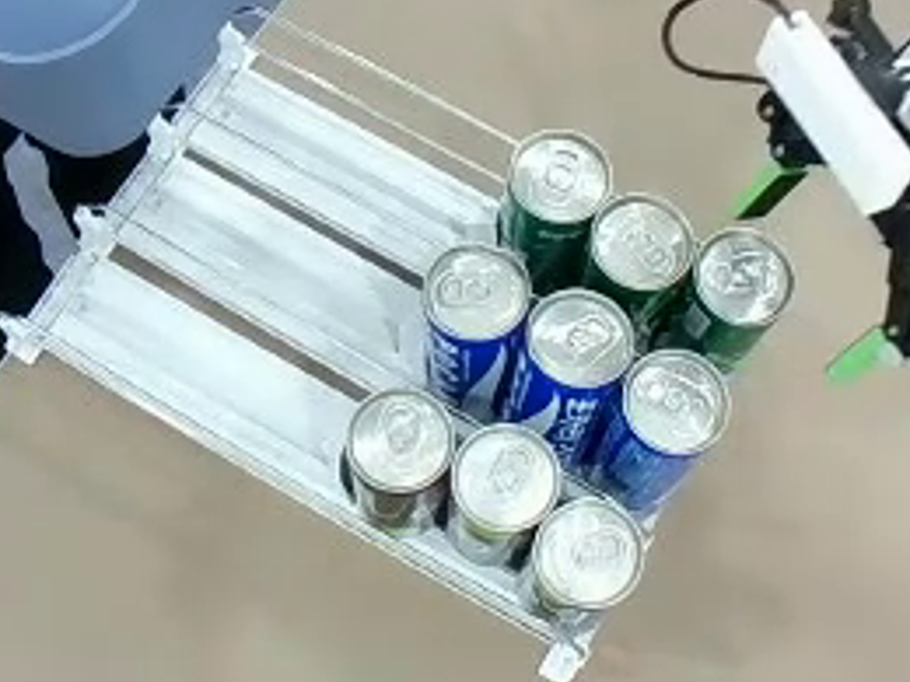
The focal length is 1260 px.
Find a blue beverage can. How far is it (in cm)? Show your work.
Location: (579, 351)
Endpoints: (521, 352), (614, 393)
Size in pixels = sqrt((614 - 521)^2 + (393 - 352)^2) = 102 px
Actual size ≈ 4.5 cm
Distance = focal length * actual size / size in pixels = 1260 * 4.5 / 102 = 55.6 cm
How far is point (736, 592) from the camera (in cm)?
70.2
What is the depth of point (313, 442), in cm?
70.5
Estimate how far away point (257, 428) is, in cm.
70.6
